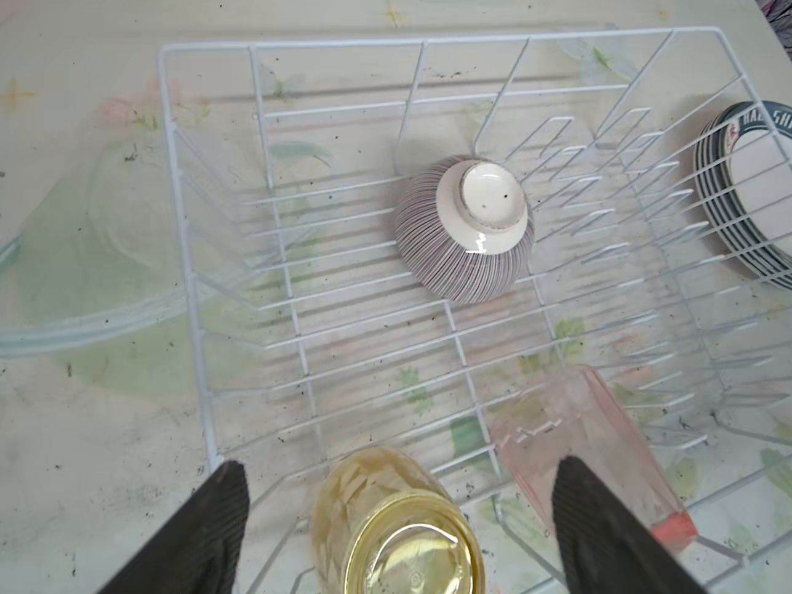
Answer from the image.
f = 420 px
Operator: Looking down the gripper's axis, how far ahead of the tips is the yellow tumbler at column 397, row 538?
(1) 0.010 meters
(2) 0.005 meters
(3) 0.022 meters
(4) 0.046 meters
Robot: (4)
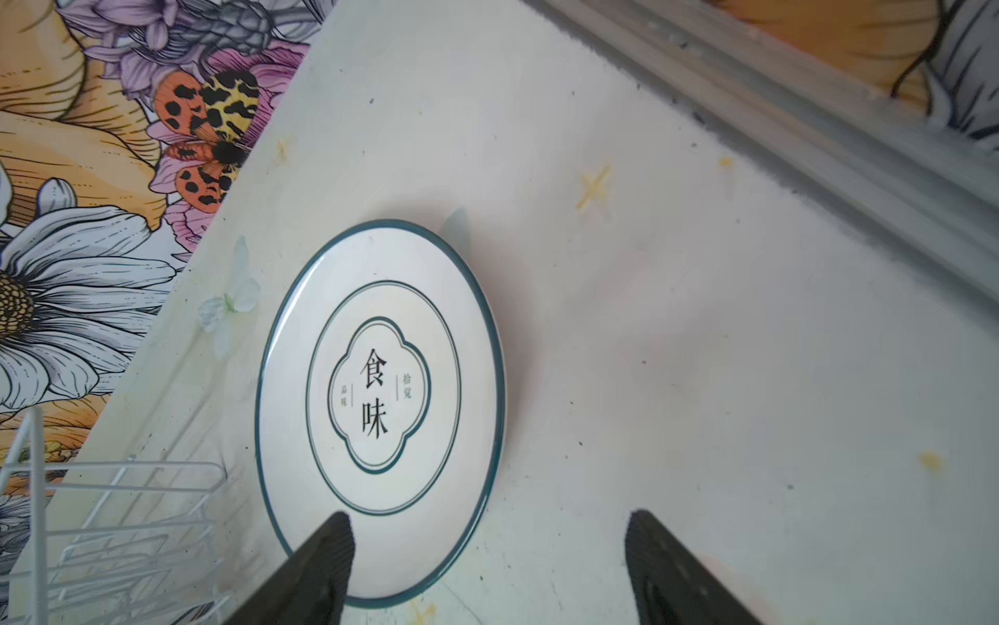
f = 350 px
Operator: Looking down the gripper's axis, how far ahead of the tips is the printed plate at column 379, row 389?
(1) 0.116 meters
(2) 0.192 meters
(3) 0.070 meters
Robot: (1)
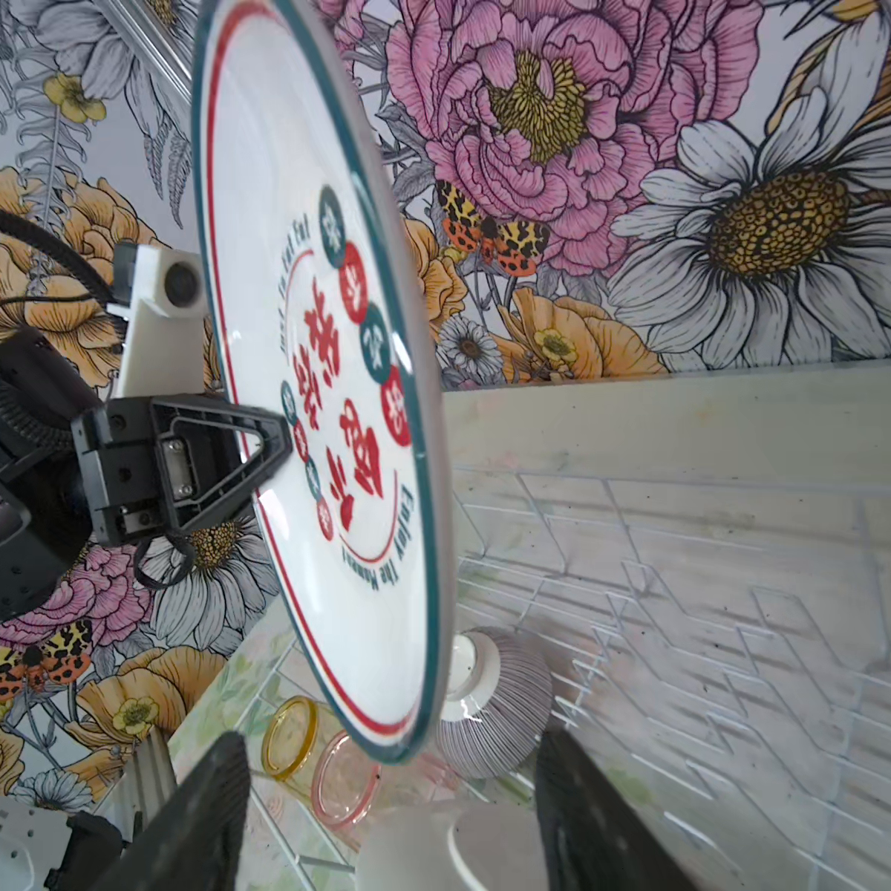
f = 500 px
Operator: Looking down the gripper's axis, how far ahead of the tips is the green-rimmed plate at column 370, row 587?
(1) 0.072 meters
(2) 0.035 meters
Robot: (1)
